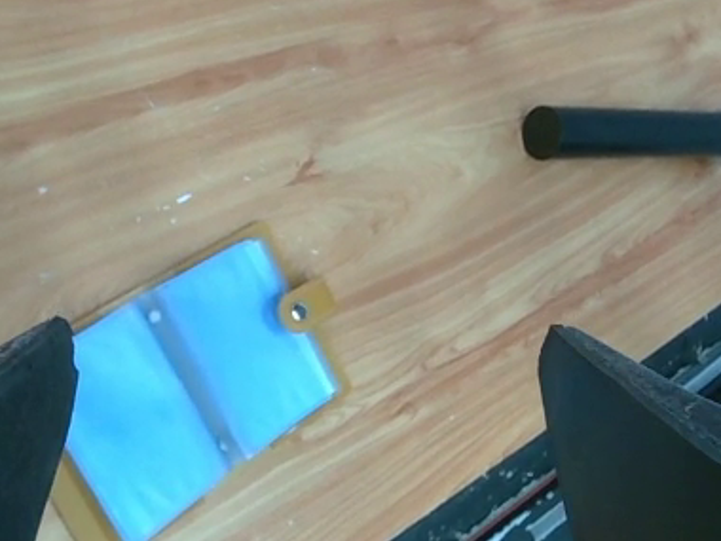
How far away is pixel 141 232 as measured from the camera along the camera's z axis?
39.6cm

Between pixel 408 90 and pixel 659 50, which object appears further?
pixel 659 50

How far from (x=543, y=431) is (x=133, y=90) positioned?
12.67 inches

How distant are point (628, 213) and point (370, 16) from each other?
0.244 meters

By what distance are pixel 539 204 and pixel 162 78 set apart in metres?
0.268

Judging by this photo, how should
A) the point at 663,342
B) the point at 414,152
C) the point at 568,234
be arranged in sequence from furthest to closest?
the point at 663,342
the point at 568,234
the point at 414,152

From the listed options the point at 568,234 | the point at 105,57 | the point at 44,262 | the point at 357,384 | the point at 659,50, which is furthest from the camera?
the point at 659,50

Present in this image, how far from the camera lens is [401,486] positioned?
460 millimetres

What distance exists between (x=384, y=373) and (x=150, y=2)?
0.236 meters

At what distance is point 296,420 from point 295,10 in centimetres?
23.1

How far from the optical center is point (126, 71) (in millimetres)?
404

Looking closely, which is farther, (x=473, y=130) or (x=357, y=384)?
(x=473, y=130)

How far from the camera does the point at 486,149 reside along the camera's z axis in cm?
53.5

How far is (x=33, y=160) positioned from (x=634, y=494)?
0.331 meters

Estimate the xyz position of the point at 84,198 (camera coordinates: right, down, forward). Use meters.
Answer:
(-0.132, -0.034, 0.383)

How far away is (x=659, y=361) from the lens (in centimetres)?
59.9

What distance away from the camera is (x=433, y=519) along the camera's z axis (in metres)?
0.471

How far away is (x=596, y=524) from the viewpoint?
12.5cm

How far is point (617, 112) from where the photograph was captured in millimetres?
559

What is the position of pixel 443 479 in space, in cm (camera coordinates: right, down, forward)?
(4.6, 11.9, 47.6)

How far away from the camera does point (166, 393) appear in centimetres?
38.2

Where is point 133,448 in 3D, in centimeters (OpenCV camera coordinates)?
(-10.3, 8.0, 36.7)

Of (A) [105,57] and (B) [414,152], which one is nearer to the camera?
(A) [105,57]
